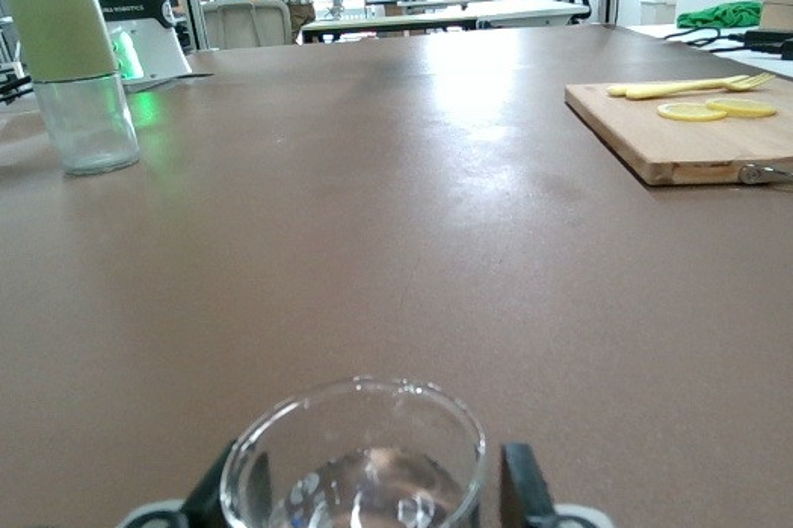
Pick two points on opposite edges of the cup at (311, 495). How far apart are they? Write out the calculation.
Real size ~ 5.8 cm
Edge pixels: (221, 495), (479, 495)
Apparent size = 479 - 221 = 258 px
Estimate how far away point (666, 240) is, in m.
0.32
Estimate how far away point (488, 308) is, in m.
0.27
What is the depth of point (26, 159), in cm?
59.0
